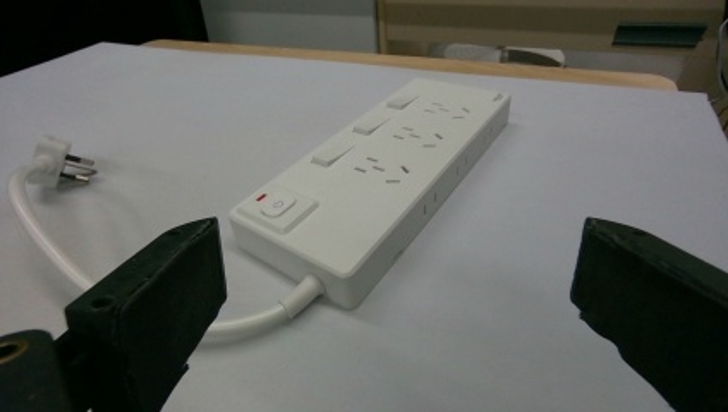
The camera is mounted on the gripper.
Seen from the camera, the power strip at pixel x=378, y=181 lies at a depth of 0.216 metres.
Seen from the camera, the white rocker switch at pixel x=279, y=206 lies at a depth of 0.203 metres.
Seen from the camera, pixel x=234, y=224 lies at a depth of 0.202 metres.
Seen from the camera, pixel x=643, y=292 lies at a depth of 0.072 metres.
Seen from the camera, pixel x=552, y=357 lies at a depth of 0.154 metres.
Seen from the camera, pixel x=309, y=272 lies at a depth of 0.180 metres.
